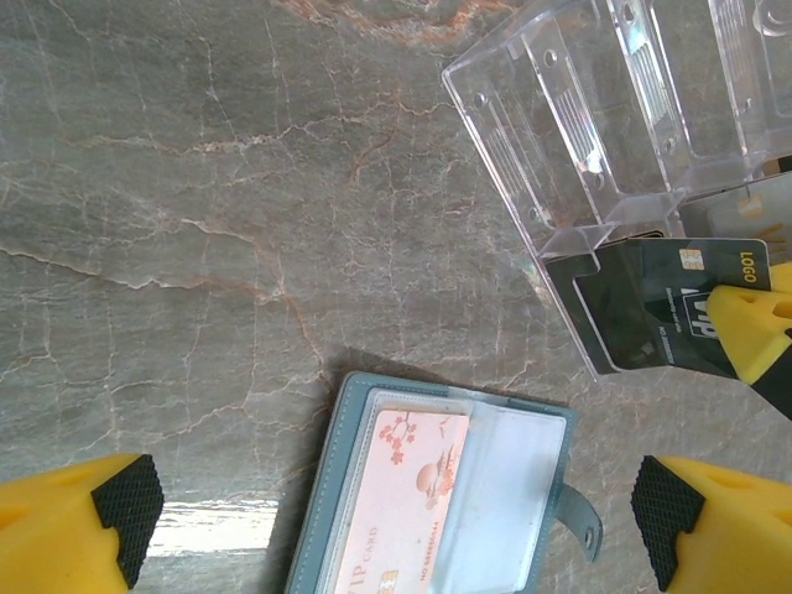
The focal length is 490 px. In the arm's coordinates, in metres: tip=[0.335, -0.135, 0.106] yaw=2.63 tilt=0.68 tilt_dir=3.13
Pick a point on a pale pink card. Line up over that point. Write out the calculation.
Pale pink card: pixel (404, 489)
Where the gripper would land: (241, 368)
Gap right in the picture ≈ 0.060 m
Gap up in the picture ≈ -0.059 m
Picture right, in the arm's axes = (cos(yaw), sin(yaw)) = (cos(2.63), sin(2.63)) = (-0.872, 0.490)
Picture up, in the arm's axes = (-sin(yaw), cos(yaw)) = (-0.490, -0.872)
Move = gap right · picture right + gap up · picture up = 0.060 · (-0.872, 0.490) + (-0.059) · (-0.490, -0.872) = (-0.023, 0.081) m
Goal = tip + move = (0.335, -0.135) + (-0.023, 0.081) = (0.312, -0.054) m
Length of the move = √((-0.023)² + 0.081²) = 0.084 m
Lined up before moving (within 0.02 m)? 0.084 ≥ 0.02, so no
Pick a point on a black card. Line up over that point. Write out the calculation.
Black card: pixel (656, 309)
Where the gripper would land: (241, 368)
Gap right in the picture ≈ 0.185 m
Gap up in the picture ≈ 0.007 m
Picture right, in the arm's axes = (cos(yaw), sin(yaw)) = (cos(2.63), sin(2.63)) = (-0.872, 0.490)
Picture up, in the arm's axes = (-sin(yaw), cos(yaw)) = (-0.490, -0.872)
Move = gap right · picture right + gap up · picture up = 0.185 · (-0.872, 0.490) + 0.007 · (-0.490, -0.872) = (-0.165, 0.085) m
Goal = tip + move = (0.335, -0.135) + (-0.165, 0.085) = (0.170, -0.050) m
Length of the move = √((-0.165)² + 0.085²) = 0.186 m
Lined up before moving (within 0.02 m)? 0.186 ≥ 0.02, so no
